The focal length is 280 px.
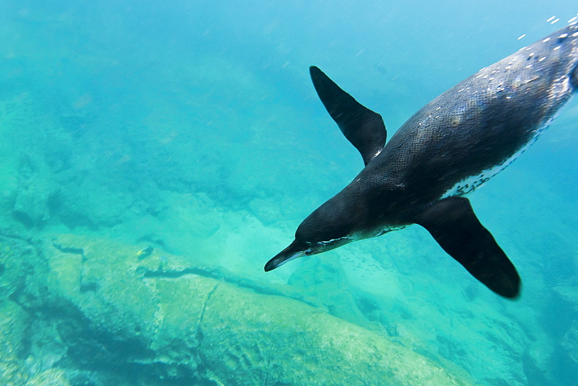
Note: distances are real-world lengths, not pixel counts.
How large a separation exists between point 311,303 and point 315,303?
22 centimetres

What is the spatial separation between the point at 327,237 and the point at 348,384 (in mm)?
6949

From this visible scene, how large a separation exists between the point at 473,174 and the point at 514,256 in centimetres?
2920

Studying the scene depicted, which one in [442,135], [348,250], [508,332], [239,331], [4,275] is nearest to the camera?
[442,135]

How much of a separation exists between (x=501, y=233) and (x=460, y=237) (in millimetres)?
33297

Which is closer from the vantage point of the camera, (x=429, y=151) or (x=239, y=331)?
(x=429, y=151)

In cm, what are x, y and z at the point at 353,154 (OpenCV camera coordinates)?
(824, -489, 3578)

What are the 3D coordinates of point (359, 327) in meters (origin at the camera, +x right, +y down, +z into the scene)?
(2.08, 3.97, 8.35)

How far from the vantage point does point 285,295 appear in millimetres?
11632

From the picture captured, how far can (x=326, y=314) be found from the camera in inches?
361

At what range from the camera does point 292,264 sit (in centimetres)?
1763

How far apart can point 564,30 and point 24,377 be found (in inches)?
551

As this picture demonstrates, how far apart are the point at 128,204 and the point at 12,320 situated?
1114 cm

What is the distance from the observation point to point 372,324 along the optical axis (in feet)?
41.3

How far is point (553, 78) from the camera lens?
1561 millimetres

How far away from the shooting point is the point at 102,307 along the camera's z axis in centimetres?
980

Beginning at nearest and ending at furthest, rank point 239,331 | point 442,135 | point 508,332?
1. point 442,135
2. point 239,331
3. point 508,332

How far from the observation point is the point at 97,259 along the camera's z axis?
11.2 m

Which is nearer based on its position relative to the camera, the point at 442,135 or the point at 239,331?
the point at 442,135

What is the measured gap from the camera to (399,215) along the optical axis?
1715 millimetres

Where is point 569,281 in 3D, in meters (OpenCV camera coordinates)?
(19.64, 6.20, 19.22)

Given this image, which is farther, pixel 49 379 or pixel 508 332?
pixel 508 332

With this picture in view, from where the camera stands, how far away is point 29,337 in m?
9.95
